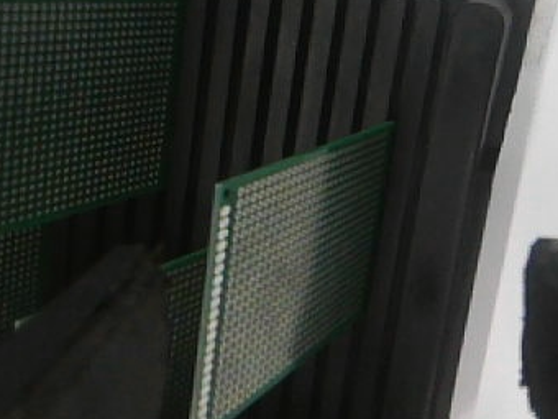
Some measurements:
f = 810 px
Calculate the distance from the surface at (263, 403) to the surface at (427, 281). About 6.6 cm.
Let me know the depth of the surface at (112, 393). About 8.7 cm.
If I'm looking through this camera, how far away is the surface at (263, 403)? About 25.3 cm.
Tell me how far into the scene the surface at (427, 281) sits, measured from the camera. About 22.4 cm.
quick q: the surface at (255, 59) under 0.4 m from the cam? Yes.
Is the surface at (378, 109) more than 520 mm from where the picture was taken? No.
